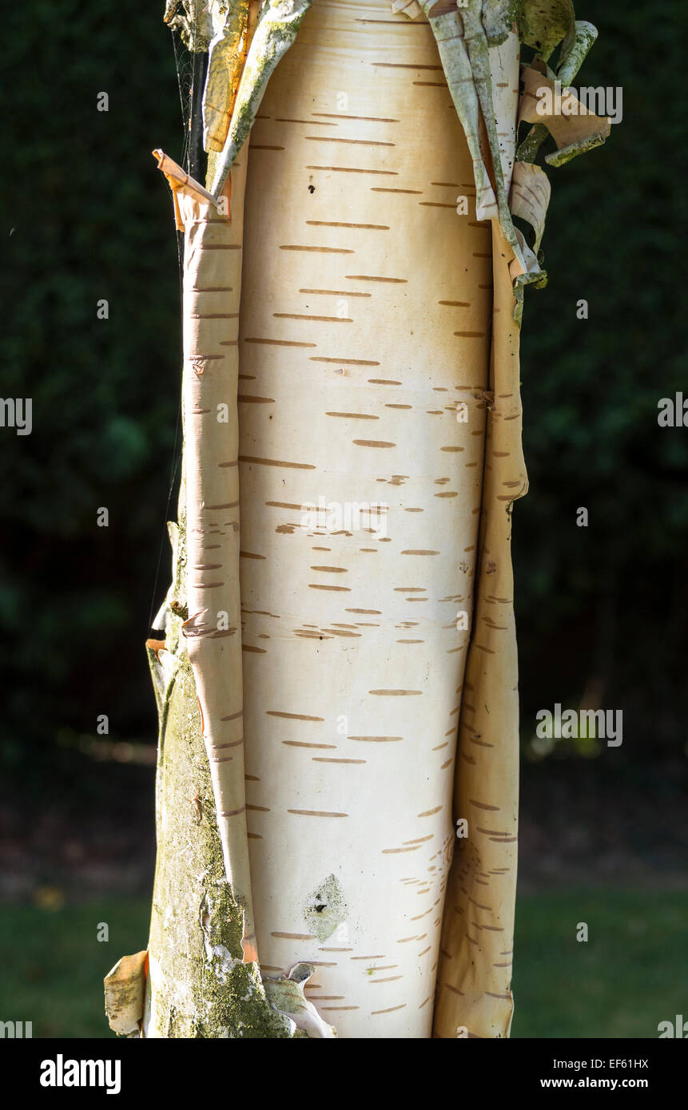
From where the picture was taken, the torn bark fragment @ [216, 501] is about 80.2 cm away.
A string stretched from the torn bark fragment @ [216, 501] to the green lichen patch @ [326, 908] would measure 21.6 cm.
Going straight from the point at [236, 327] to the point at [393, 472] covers 10.6 cm.
